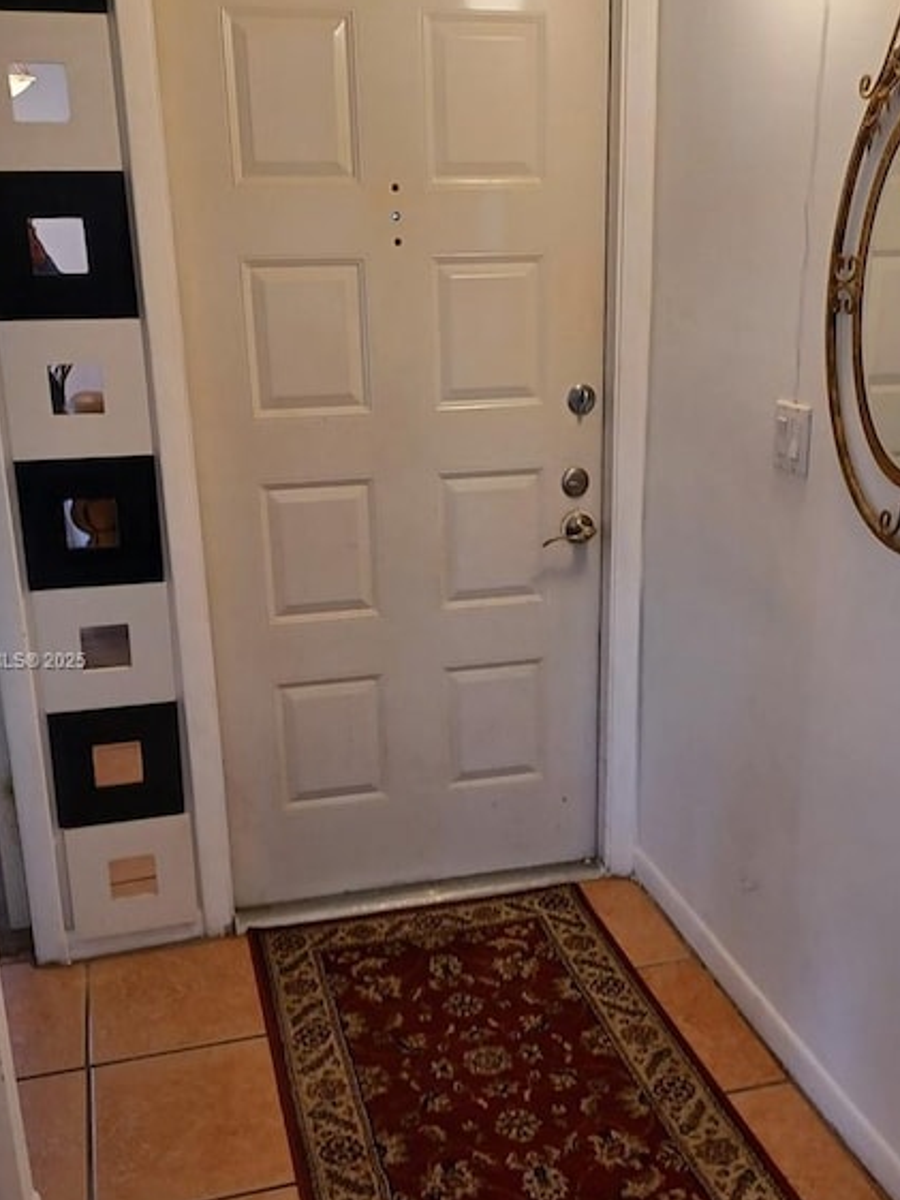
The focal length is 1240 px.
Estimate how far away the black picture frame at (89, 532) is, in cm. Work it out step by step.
Opposite edges: (19, 523), (161, 523)
True span ≈ 27.6 cm
Span in the image = 161 - 19 = 142 px
Depth = focal length · true span / span in the image = 1240 · 27.6 / 142 = 241.0 cm
